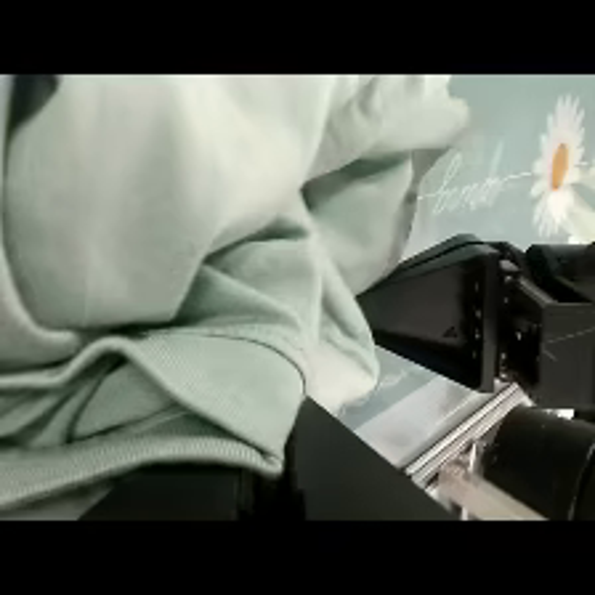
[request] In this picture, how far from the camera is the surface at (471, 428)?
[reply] 0.521 m
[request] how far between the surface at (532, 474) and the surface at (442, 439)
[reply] 0.075 m
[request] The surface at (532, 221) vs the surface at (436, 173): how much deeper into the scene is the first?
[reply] 0.137 m
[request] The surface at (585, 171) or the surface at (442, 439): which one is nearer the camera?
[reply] the surface at (442, 439)
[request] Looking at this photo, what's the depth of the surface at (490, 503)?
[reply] 0.481 m
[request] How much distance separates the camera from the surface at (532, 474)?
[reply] 0.488 m
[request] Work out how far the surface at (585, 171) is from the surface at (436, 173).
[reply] 0.294 m
